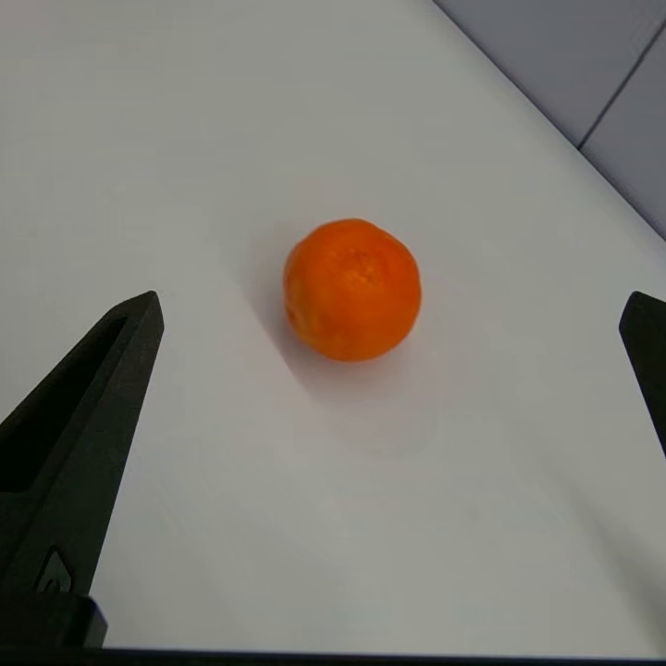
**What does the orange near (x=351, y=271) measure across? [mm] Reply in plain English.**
A gripper closing on the orange near (x=351, y=271) needs an opening of about 74 mm.

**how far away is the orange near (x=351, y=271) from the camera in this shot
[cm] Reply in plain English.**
The orange near (x=351, y=271) lies at roughly 30.7 cm from the camera.

